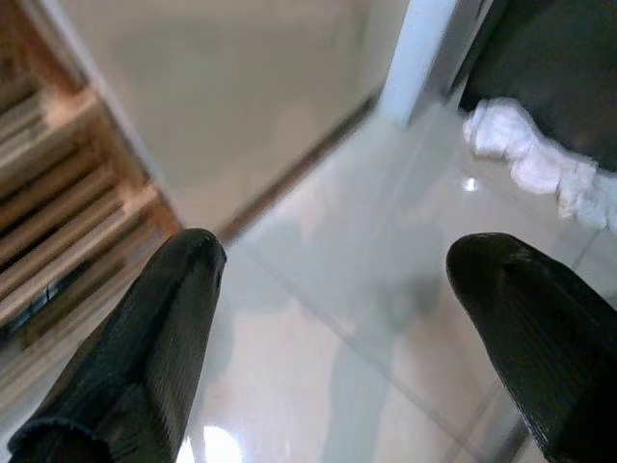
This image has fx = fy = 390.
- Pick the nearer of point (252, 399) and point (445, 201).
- Point (252, 399)
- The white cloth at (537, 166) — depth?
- Roughly 925 millimetres
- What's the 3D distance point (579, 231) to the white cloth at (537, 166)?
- Roughly 179 millimetres
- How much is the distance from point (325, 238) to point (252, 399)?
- Roughly 363 millimetres
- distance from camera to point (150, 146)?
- Roughly 469 millimetres
